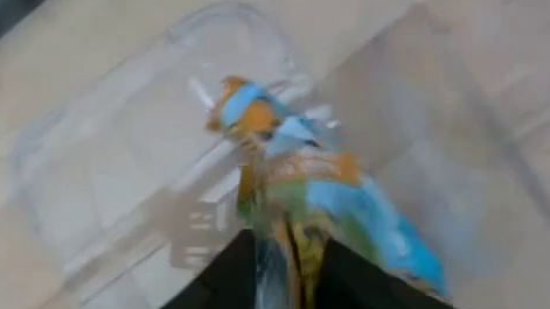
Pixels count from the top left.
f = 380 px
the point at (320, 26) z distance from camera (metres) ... 0.174
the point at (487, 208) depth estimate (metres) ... 0.171
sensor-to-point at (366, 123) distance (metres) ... 0.172
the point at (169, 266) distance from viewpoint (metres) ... 0.168
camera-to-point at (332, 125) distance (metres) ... 0.172
